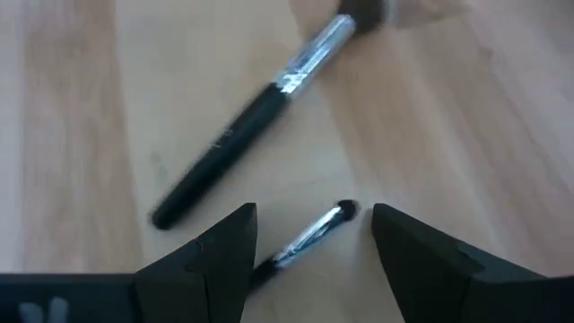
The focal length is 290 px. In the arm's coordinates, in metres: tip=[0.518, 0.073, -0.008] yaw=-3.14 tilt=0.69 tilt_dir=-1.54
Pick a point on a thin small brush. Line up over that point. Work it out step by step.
Thin small brush: pixel (305, 235)
Where the gripper would land: (315, 211)
Offset right in the picture ≈ -0.004 m
Offset up in the picture ≈ -0.009 m
Picture right, in the arm's axes = (cos(yaw), sin(yaw)) = (cos(-3.14), sin(-3.14)) = (-1.000, -0.002)
Picture up, in the arm's axes = (-sin(yaw), cos(yaw)) = (0.002, -1.000)
Move = offset right × picture right + offset up × picture up = -0.004 × (-1.000, -0.002) + (-0.009) × (0.002, -1.000) = (0.004, 0.009) m
Goal = tip + move = (0.518, 0.073) + (0.004, 0.009) = (0.522, 0.082) m
Distance to move = √(0.004² + 0.009²) = 0.010 m
Already lined up (within 0.02 m)? 0.010 < 0.02, so yes
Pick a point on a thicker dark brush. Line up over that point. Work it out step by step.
Thicker dark brush: pixel (251, 117)
Where the gripper would land: (315, 211)
Offset right in the picture ≈ -0.024 m
Offset up in the picture ≈ 0.034 m
Picture right, in the arm's axes = (cos(yaw), sin(yaw)) = (cos(-3.14), sin(-3.14)) = (-1.000, -0.002)
Picture up, in the arm's axes = (-sin(yaw), cos(yaw)) = (0.002, -1.000)
Move = offset right × picture right + offset up × picture up = -0.024 × (-1.000, -0.002) + 0.034 × (0.002, -1.000) = (0.024, -0.034) m
Goal = tip + move = (0.518, 0.073) + (0.024, -0.034) = (0.542, 0.039) m
Distance to move = √(0.024² + (-0.034)²) = 0.042 m
Already lined up (within 0.02 m)? 0.042 ≥ 0.02, so no
